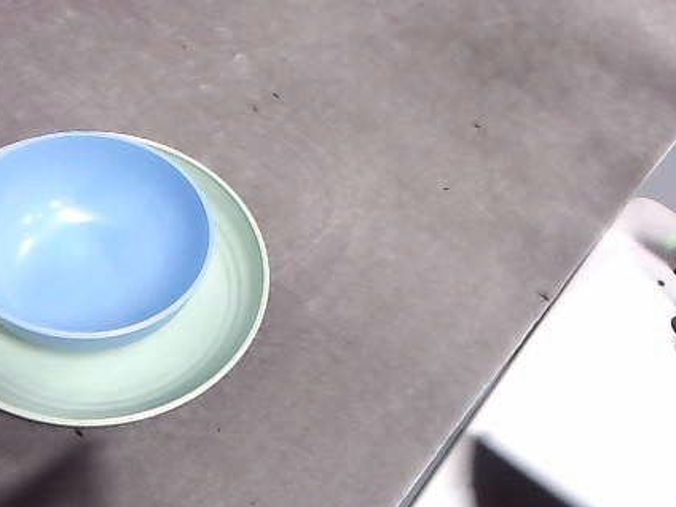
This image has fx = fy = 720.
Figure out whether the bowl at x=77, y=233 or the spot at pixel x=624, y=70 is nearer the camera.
bowl at x=77, y=233
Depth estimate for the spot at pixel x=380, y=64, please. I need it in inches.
24.1
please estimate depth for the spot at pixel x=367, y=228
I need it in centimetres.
50.8
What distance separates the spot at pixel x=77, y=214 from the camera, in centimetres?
43.1
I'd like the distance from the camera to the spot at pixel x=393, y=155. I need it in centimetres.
55.6
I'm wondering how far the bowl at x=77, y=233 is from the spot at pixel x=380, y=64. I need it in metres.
0.303
